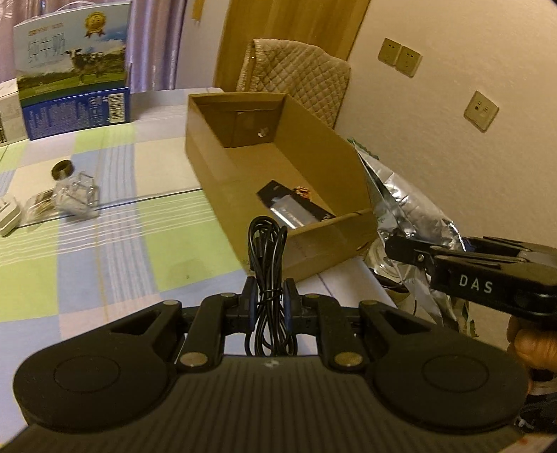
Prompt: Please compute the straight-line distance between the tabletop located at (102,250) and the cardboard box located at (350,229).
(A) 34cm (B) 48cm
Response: A

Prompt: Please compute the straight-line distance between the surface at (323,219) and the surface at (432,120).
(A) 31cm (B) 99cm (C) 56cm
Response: C

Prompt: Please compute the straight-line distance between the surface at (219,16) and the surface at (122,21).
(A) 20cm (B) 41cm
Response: B

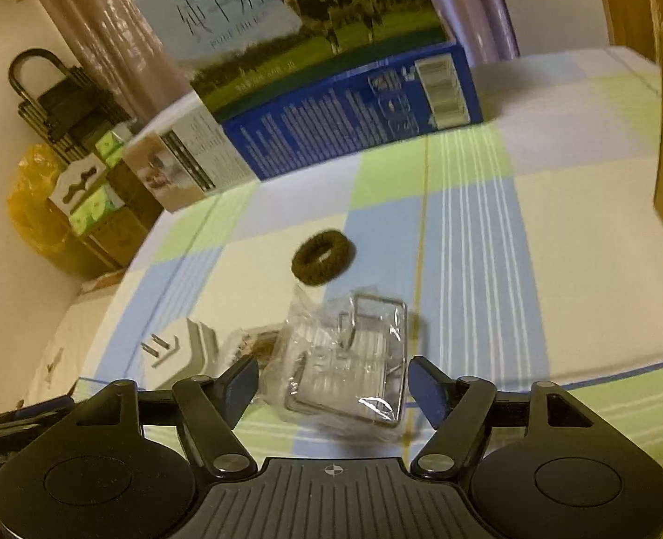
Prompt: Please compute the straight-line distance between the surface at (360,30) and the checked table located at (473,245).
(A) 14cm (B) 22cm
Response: B

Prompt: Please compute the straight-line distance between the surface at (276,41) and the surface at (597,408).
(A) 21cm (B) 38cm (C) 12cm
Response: B

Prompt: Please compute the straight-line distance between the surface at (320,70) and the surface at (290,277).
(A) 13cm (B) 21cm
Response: B

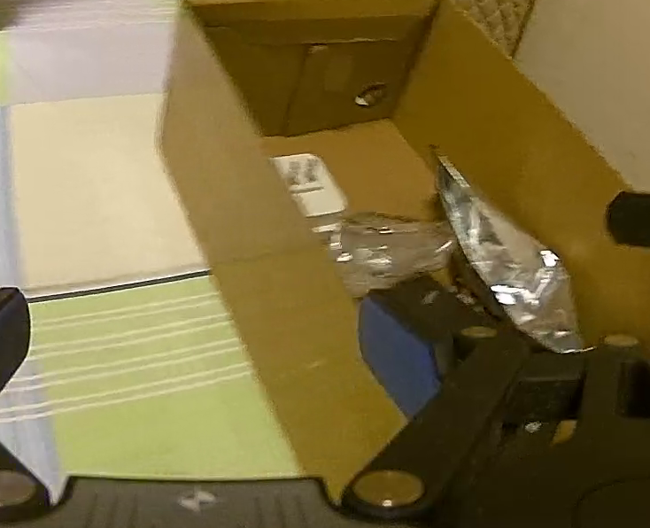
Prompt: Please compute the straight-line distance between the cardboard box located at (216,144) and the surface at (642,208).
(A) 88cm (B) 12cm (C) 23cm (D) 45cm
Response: C

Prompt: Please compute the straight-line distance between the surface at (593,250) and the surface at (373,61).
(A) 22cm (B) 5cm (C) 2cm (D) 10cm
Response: A

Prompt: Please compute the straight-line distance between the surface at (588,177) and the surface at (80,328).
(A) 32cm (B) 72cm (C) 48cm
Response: A

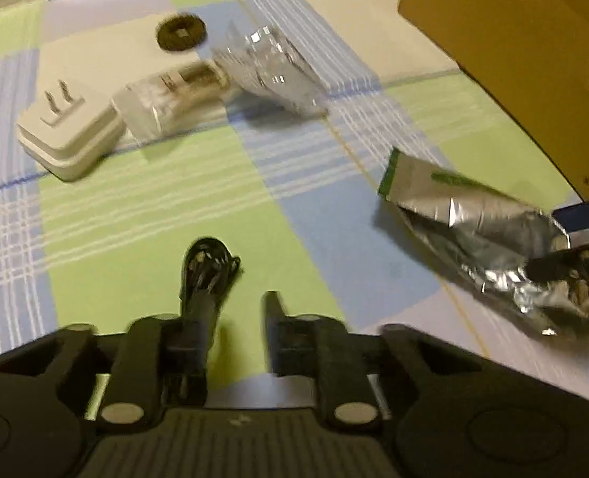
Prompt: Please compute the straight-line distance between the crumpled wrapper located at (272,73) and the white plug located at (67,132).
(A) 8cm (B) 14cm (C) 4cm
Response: B

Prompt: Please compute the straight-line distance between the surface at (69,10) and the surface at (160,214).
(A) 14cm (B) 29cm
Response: B

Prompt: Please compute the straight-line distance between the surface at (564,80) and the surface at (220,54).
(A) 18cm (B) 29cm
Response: B

